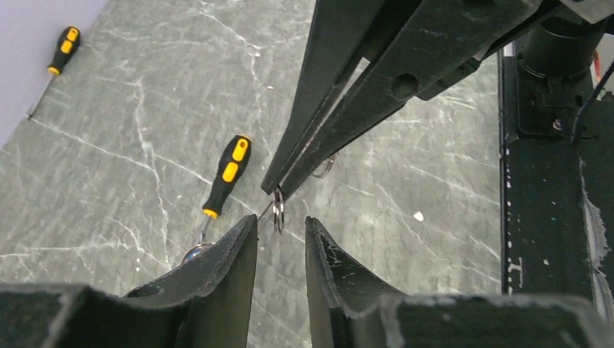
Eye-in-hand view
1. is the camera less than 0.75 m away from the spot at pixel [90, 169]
Yes.
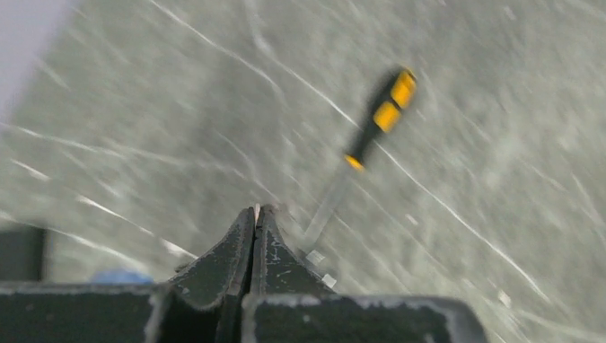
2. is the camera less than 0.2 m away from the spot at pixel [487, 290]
No.
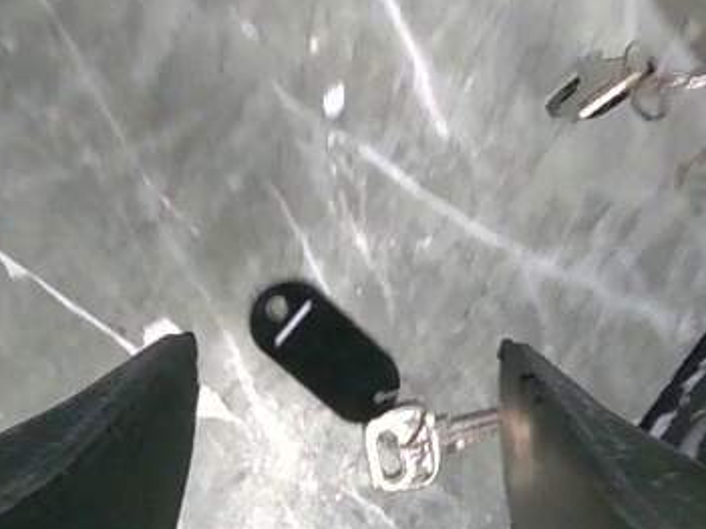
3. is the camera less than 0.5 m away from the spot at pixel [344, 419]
Yes.
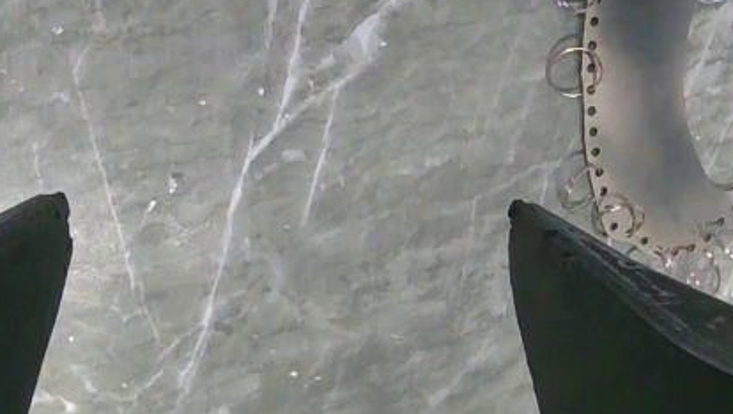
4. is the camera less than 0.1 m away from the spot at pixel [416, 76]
No.
